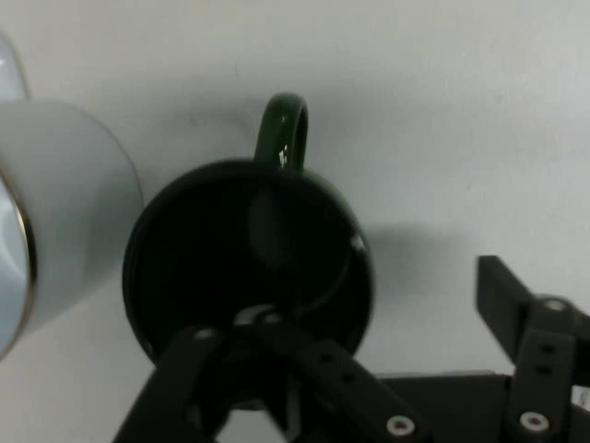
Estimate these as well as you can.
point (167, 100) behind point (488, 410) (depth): 15 cm
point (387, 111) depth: 24 cm
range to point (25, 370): 30 cm
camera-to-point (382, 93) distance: 24 cm
